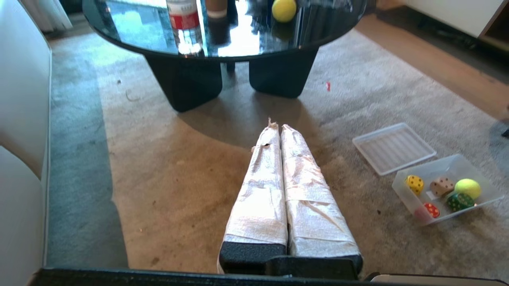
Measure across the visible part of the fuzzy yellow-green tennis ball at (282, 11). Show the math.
True size ≈ 6.7 cm
Edges: (272, 11), (296, 11)
Apparent size = 296 - 272 = 24 px
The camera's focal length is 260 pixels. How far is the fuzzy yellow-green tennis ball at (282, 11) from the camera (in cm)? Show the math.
Depth = focal length · true size / apparent size = 260 · 6.7 / 24 = 72.6 cm
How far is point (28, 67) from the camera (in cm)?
86.1
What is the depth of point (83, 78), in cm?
129.7
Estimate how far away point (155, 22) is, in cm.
73.7
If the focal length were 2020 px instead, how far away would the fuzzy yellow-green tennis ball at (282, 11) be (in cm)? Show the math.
Depth = focal length · true size / apparent size = 2020 · 6.7 / 24 = 563.9 cm
